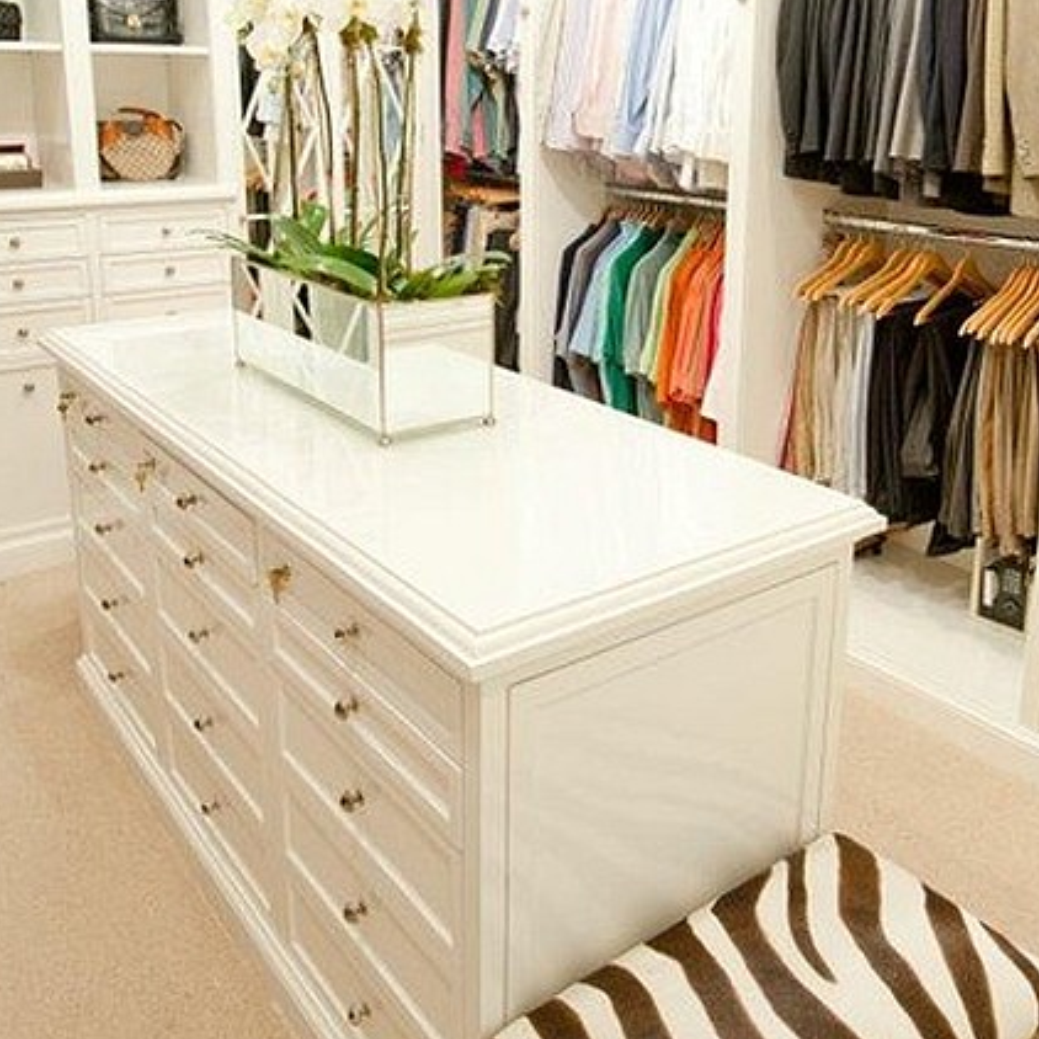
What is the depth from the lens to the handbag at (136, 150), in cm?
347.1
